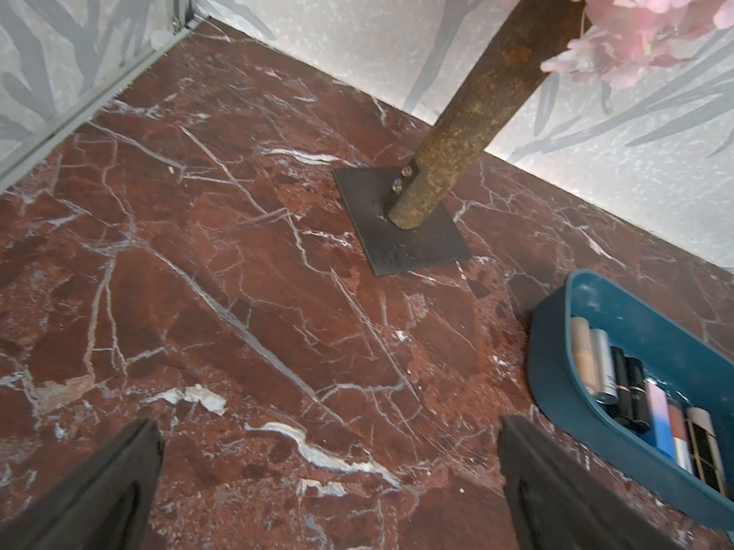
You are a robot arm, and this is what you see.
How much do the fingers need to go left or right to get in line with the dark base plate at column 399, row 250? No need to be exact. -> 83 millimetres to the right.
After a 100 millimetres push forward along its pointing axis, is the end effector still shy of the dark base plate at column 399, row 250? -> Yes.
